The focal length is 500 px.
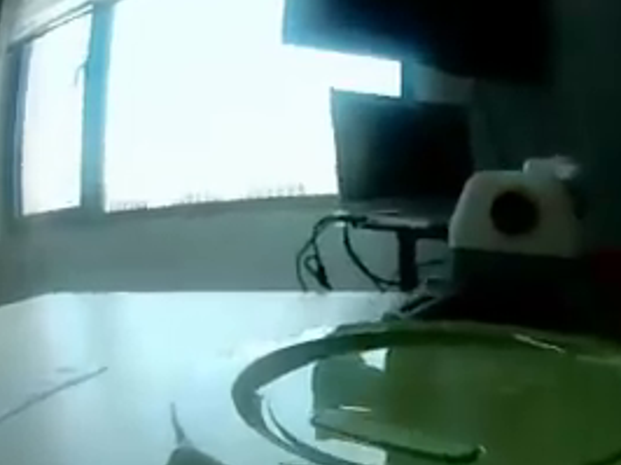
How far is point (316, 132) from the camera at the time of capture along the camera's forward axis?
1.42 m

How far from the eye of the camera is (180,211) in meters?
1.53

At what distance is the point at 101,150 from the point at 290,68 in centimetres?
75.9

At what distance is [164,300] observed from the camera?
848mm

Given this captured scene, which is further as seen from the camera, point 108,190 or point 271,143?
point 108,190

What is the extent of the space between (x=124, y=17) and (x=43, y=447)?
174.0 cm

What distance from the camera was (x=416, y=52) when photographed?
89.9 centimetres

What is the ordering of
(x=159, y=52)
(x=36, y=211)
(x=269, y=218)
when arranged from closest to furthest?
(x=269, y=218) → (x=159, y=52) → (x=36, y=211)

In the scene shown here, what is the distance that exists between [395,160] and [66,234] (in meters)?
1.31

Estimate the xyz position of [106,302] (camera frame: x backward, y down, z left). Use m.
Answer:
(-0.852, 0.110, 0.381)

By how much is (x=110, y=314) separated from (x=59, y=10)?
5.394ft

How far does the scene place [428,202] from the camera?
3.200 feet

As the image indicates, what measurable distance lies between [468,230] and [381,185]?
68.0 centimetres

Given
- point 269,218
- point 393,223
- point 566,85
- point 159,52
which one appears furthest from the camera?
point 159,52

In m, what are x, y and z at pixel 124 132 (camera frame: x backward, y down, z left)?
(-1.651, -0.370, 0.666)

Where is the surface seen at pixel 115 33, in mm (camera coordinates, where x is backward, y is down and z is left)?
(-1655, -757, 757)

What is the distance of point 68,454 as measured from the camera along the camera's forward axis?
0.885 feet

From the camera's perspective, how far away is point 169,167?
1592 millimetres

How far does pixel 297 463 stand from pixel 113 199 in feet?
5.76

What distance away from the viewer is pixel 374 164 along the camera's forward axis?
0.94 metres

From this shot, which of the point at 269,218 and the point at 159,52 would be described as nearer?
the point at 269,218

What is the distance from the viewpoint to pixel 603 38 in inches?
37.91
